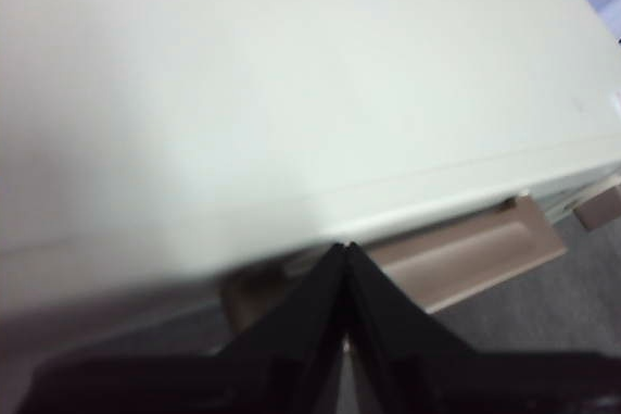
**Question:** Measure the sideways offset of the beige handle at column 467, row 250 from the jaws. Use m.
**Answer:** 0.043 meters right.

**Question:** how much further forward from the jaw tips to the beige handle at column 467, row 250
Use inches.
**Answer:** Around 1.4 inches.

